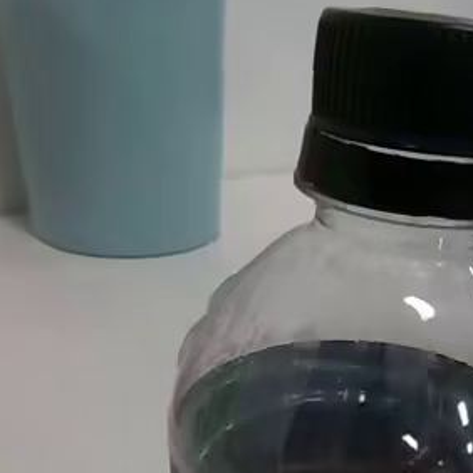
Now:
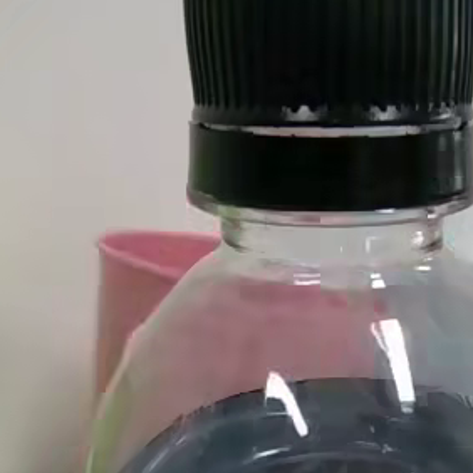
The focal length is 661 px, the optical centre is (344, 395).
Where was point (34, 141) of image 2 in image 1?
out of view
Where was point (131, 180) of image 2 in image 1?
out of view
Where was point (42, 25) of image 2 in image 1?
out of view
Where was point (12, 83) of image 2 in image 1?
out of view
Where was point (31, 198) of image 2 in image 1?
out of view
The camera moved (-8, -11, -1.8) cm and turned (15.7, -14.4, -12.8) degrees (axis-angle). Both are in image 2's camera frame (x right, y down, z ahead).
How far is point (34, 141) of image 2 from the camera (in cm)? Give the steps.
Match in image 1: out of view, so can't triangulate
Depth by eye ≈ 42.6 cm
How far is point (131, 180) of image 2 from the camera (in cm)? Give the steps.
Match in image 1: out of view, so can't triangulate
Depth by eye ≈ 46.2 cm
